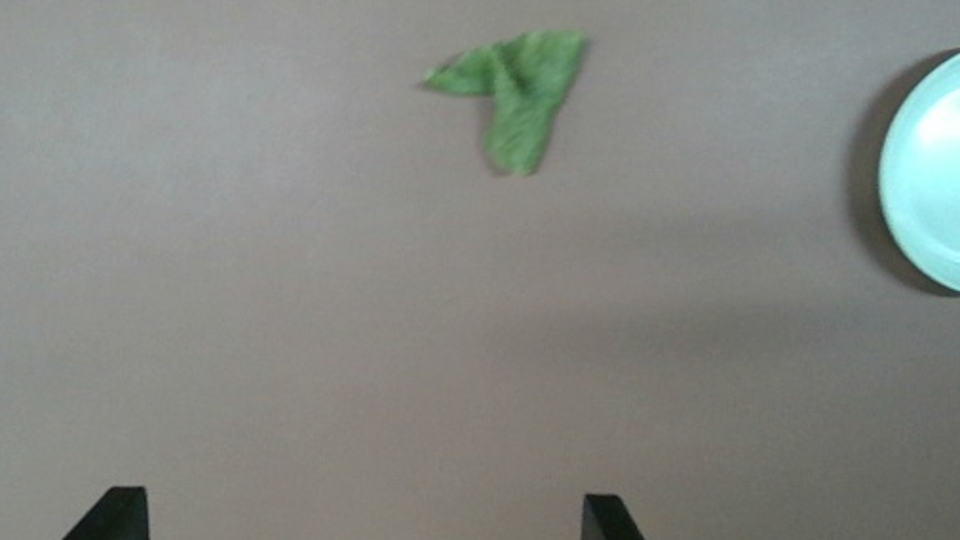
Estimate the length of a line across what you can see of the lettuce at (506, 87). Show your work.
Physical size ≈ 9.8 cm
Endpoints: (446, 61), (560, 110)
Size in pixels = √((560 - 446)² + (110 - 61)²) = 124 px
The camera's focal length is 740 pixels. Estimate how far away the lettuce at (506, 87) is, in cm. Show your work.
Depth = focal length · physical size / size in pixels = 740 · 9.8 / 124 = 58.5 cm
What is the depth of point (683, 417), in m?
0.611
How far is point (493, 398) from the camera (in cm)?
61.5
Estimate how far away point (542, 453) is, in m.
0.619
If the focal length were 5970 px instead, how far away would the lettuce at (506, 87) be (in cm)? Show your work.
Depth = focal length · physical size / size in pixels = 5970 · 9.8 / 124 = 471.8 cm
